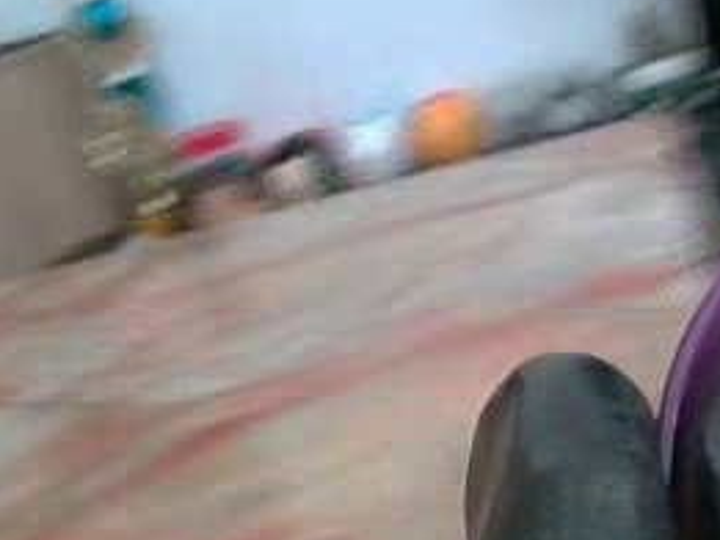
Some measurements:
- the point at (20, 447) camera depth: 601 mm.
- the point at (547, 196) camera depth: 757 mm.
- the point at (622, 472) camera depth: 73 mm.
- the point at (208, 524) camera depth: 448 mm.
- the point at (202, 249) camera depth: 905 mm.
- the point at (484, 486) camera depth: 81 mm.
